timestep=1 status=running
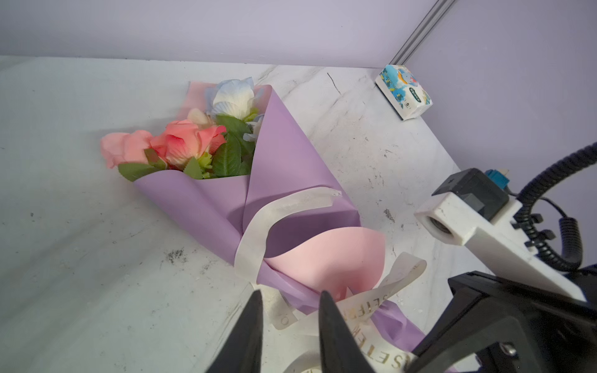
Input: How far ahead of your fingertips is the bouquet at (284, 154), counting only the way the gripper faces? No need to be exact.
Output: approximately 17 centimetres
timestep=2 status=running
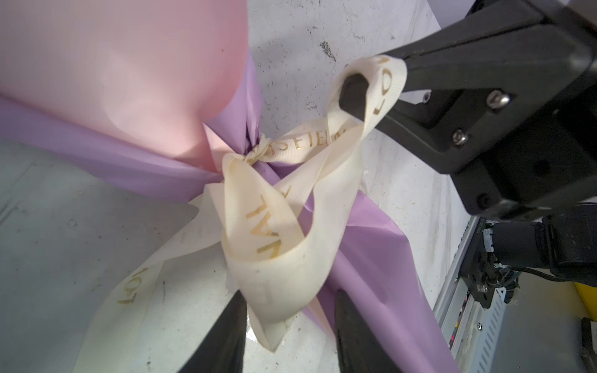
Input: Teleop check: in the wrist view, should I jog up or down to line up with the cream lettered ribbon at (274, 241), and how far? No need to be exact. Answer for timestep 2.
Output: up by 4 centimetres
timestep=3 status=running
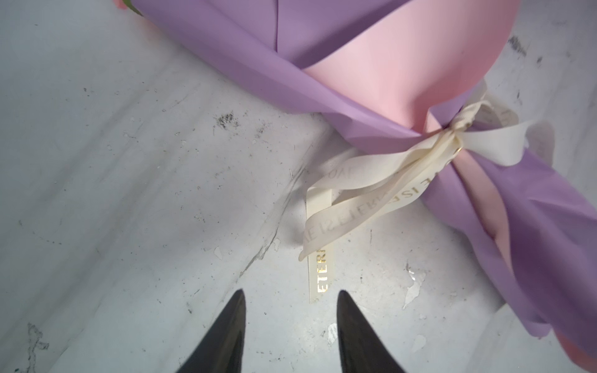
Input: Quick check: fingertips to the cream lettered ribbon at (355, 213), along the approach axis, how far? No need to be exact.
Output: approximately 8 centimetres
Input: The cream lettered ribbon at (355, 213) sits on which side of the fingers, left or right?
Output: right
